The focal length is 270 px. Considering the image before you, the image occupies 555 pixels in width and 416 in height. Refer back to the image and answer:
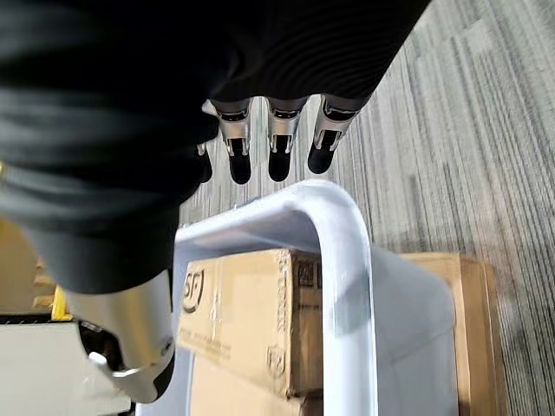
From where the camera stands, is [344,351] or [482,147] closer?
[344,351]

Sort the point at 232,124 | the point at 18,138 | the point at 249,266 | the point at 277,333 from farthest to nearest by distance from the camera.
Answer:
the point at 249,266
the point at 277,333
the point at 232,124
the point at 18,138

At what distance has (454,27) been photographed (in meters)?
0.585

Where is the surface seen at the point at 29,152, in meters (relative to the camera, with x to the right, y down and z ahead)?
(-0.038, -0.011, 0.044)

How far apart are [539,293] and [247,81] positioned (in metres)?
0.568

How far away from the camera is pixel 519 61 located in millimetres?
487

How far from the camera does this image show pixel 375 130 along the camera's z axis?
27.25 inches

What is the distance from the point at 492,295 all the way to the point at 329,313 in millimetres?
426

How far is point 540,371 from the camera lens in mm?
397

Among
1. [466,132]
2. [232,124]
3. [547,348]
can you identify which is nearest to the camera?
[232,124]

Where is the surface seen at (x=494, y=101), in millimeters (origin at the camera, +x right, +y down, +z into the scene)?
(433, -224, 509)

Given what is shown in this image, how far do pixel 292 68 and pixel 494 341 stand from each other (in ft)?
1.698

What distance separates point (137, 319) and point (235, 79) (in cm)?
6.1

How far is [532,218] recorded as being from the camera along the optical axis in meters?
0.442

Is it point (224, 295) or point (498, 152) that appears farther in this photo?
point (498, 152)

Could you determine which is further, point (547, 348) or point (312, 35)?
point (547, 348)

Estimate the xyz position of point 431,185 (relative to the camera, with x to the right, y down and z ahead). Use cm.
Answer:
(34.9, -7.5, 57.1)

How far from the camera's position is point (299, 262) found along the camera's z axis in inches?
10.45

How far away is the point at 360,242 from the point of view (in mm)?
165

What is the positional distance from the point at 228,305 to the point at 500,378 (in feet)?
1.437

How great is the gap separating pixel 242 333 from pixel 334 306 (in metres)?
0.162

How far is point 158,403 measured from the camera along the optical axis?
0.466 metres

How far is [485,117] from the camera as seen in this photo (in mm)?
518
